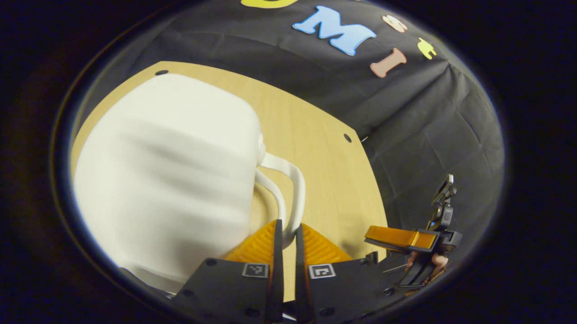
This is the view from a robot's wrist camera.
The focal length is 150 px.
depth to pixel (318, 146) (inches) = 20.8
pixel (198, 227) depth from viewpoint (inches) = 3.3
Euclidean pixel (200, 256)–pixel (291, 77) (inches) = 36.6
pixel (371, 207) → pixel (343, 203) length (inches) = 8.0
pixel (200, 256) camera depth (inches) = 3.0
